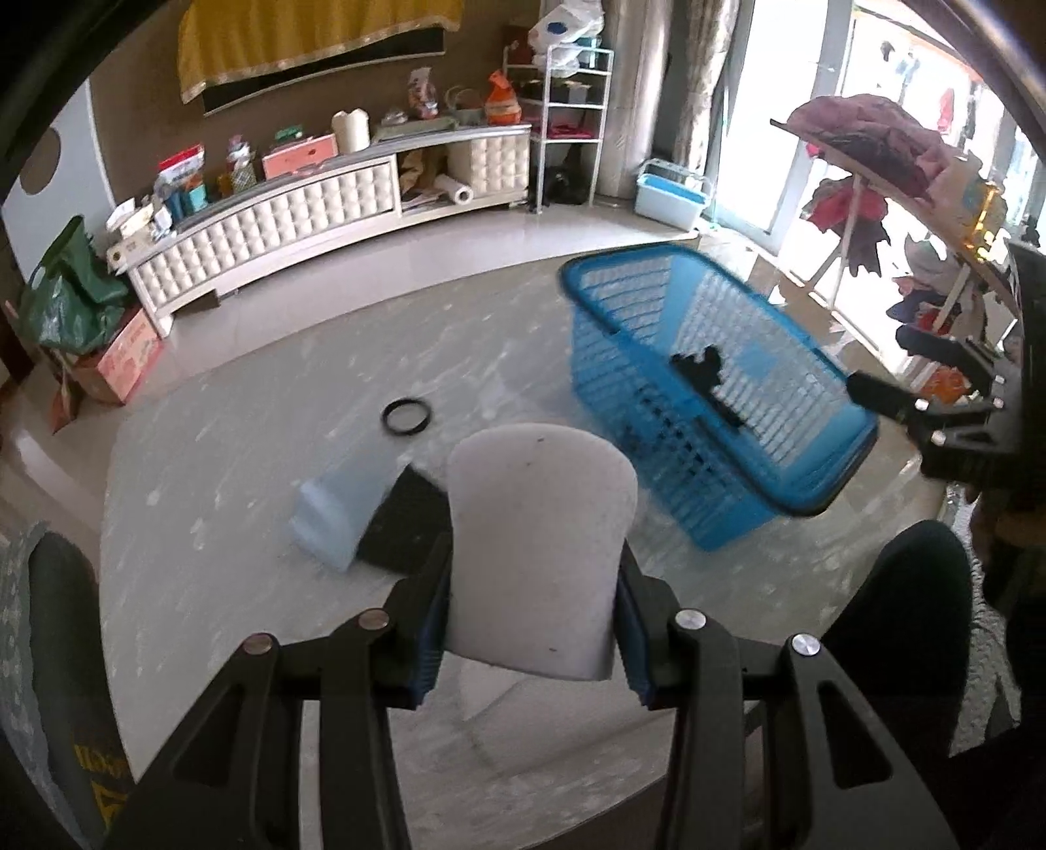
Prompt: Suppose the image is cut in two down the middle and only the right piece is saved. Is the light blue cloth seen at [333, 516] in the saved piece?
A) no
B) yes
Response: A

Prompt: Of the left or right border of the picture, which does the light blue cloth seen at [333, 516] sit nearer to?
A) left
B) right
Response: A

